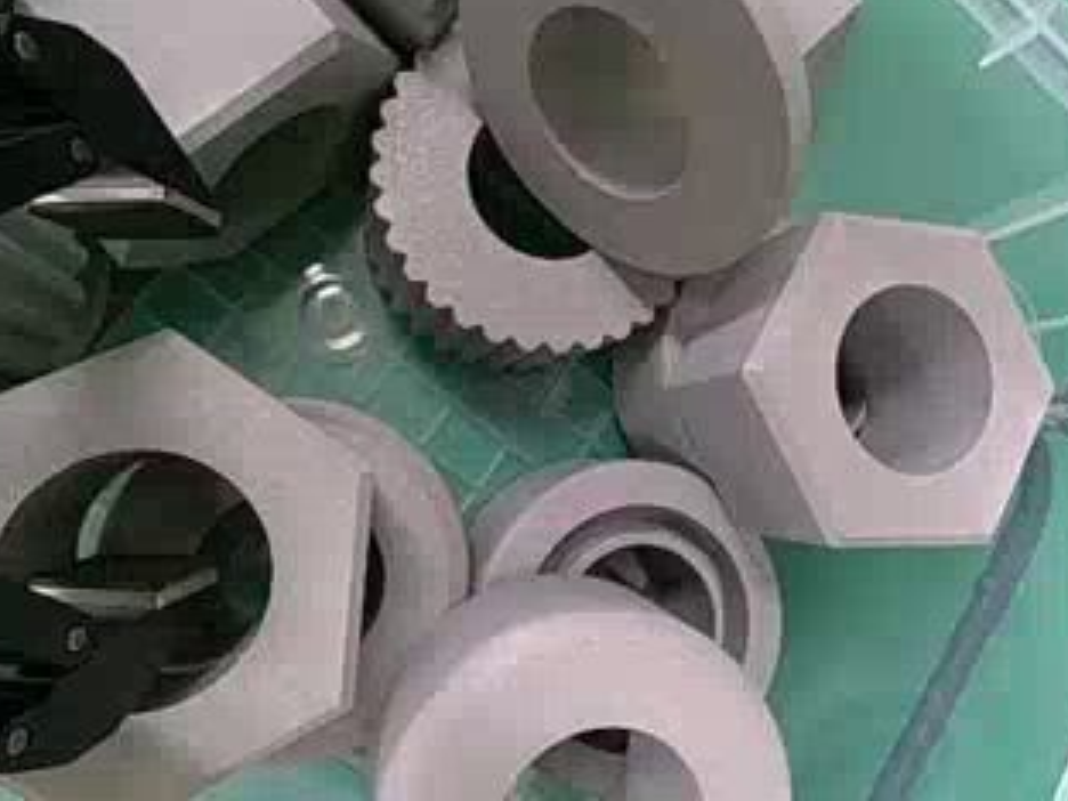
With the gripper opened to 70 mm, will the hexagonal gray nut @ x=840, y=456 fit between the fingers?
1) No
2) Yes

1)

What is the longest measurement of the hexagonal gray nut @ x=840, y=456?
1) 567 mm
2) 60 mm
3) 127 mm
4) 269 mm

3)

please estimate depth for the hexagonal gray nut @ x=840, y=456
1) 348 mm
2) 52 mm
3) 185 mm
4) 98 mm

3)

